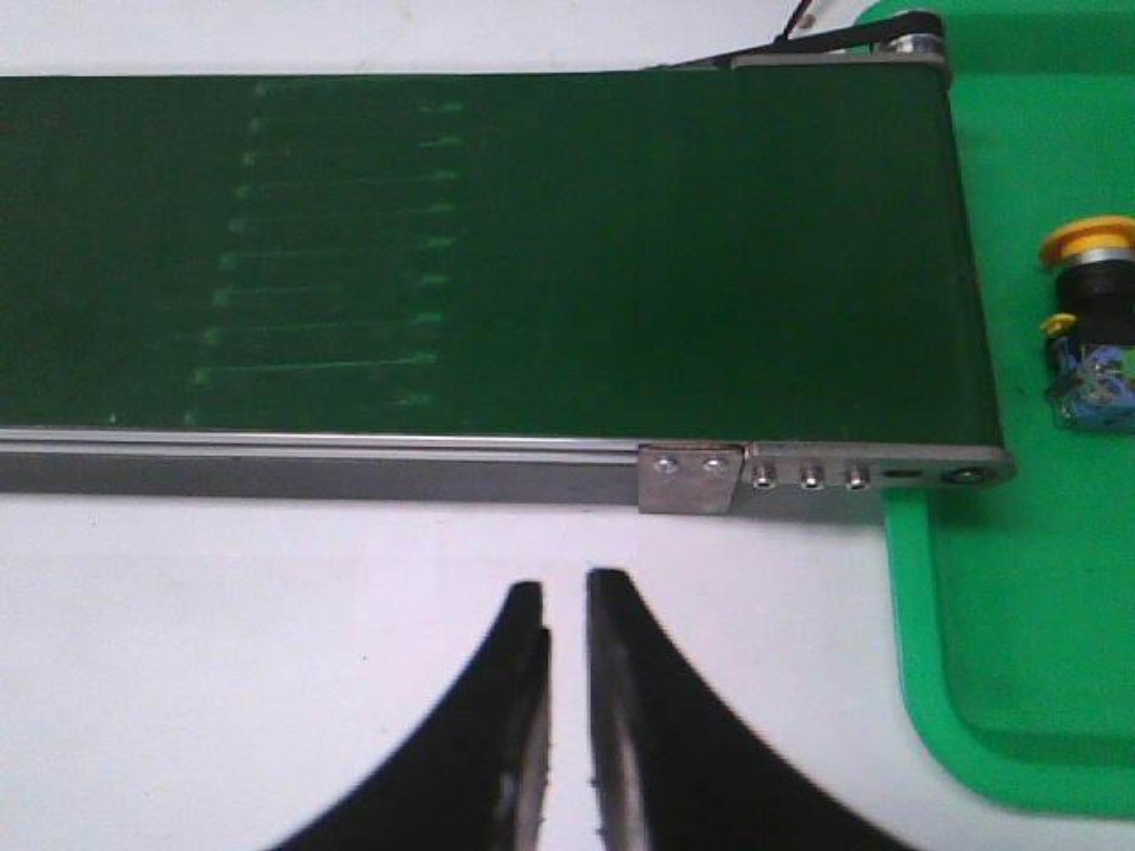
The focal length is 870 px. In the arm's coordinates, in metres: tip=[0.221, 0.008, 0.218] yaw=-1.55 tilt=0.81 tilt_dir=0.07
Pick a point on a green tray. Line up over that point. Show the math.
Green tray: at (1015, 575)
Where the gripper would land: (612, 741)
Error right in the picture: about 0.143 m
Error up in the picture: about 0.058 m
Picture right, in the arm's axes = (cos(yaw), sin(yaw)) = (cos(-1.55), sin(-1.55)) = (0.021, -1.000)
Picture up, in the arm's axes = (-sin(yaw), cos(yaw)) = (1.000, 0.021)
Move = error right * picture right + error up * picture up = 0.143 * (0.021, -1.000) + 0.058 * (1.000, 0.021) = (0.061, -0.142) m
Goal = tip + move = (0.221, 0.008) + (0.061, -0.142) = (0.282, -0.134) m
Distance to move = sqrt(0.061^2 + (-0.142)^2) = 0.155 m
Lined up to begin with (within 0.02 m)? 0.155 >= 0.02, so no
